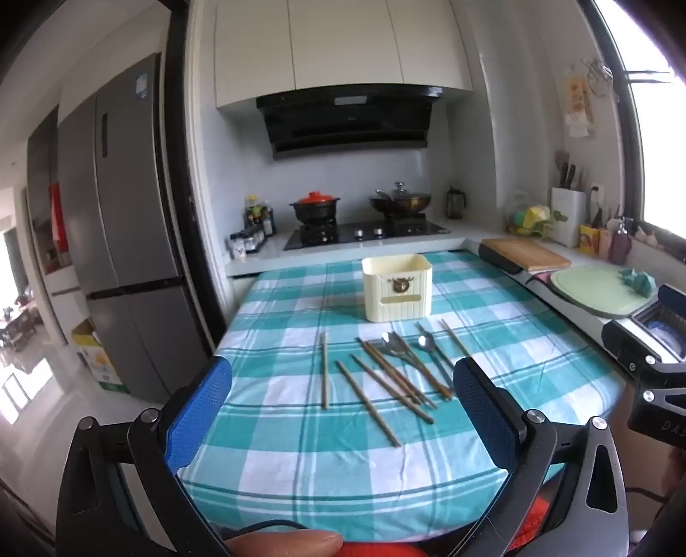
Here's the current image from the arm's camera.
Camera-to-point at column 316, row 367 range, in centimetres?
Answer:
50.6
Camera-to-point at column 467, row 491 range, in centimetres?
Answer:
22.7
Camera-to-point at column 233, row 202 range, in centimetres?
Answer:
121.5
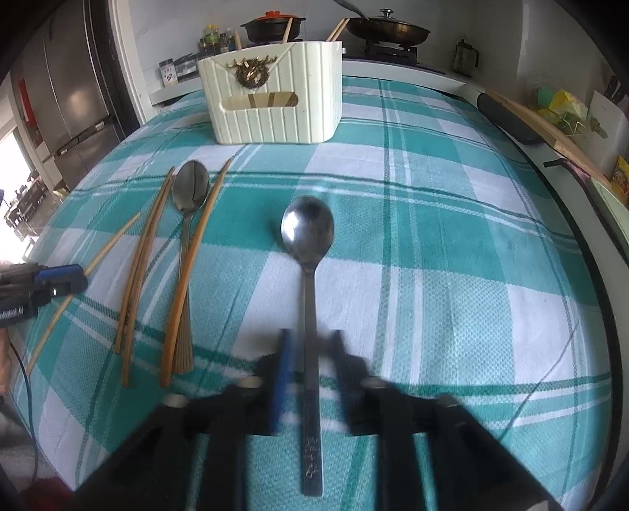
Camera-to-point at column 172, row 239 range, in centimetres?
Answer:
18.1
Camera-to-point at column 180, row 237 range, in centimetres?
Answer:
18.1
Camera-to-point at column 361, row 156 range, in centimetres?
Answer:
23.8
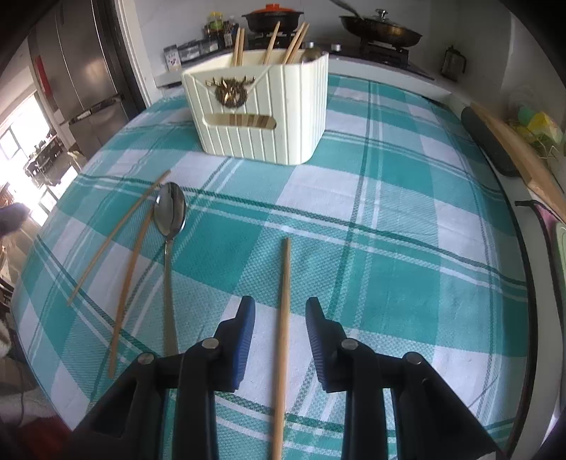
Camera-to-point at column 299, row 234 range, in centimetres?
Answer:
20.1
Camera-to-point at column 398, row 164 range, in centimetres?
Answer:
24.9
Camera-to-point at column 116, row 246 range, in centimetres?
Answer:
20.9
